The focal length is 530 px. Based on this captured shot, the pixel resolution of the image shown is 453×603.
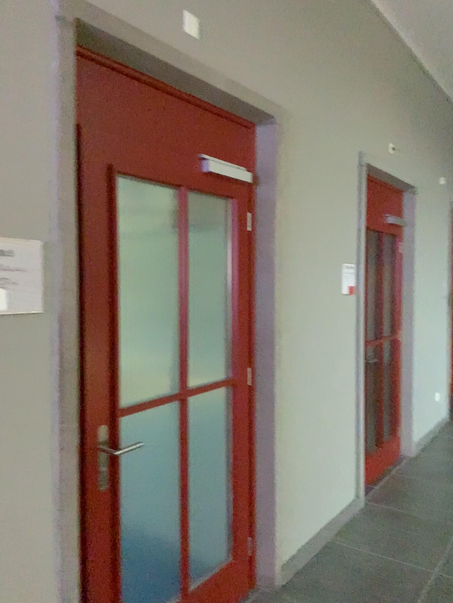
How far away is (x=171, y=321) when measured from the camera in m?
2.16

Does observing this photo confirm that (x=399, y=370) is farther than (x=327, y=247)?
Yes

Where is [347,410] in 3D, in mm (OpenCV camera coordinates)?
(813, 733, 3548)

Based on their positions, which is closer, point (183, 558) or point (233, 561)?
point (183, 558)

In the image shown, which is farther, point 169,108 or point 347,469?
point 347,469

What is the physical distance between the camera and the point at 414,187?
4697 mm

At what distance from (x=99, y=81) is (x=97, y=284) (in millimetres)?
708

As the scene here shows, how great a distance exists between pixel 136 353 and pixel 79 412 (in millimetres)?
430

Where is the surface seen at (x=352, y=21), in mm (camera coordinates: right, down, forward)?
(834, -1856, 3487)

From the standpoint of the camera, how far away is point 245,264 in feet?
8.81

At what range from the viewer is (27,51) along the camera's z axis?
1.49 m

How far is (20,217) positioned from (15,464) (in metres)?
0.70

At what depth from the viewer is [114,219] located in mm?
1882

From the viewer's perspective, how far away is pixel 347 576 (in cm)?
282

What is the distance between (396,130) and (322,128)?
4.80ft

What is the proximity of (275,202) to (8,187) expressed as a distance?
1508 mm

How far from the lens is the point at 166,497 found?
85.7 inches

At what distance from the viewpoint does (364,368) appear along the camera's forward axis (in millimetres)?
4008

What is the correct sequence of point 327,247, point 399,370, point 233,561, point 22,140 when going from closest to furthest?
1. point 22,140
2. point 233,561
3. point 327,247
4. point 399,370

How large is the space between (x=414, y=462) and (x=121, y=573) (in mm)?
3316

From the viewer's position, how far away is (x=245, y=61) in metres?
2.42

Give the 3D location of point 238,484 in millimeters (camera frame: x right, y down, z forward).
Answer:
(62, 960, 2758)

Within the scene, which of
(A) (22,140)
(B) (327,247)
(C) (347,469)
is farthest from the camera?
(C) (347,469)
